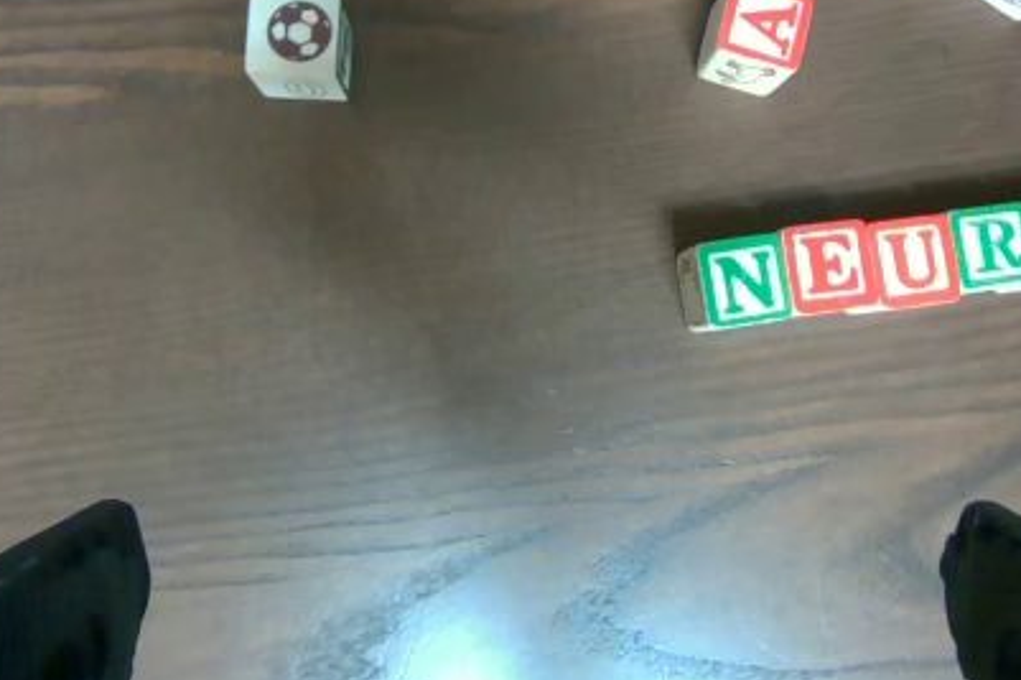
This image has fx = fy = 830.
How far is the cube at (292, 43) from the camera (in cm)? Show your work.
Physical size ≈ 3.4 cm
Endpoints: (248, 41), (353, 47)
Size in the image = √((353 − 248)² + (47 − 41)²) = 105 px
Depth = focal length × physical size / size in the image = 830 × 3.4 / 105 = 26.9 cm
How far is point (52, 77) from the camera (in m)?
0.30
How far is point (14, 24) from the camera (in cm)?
29.8
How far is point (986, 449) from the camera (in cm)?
30.6
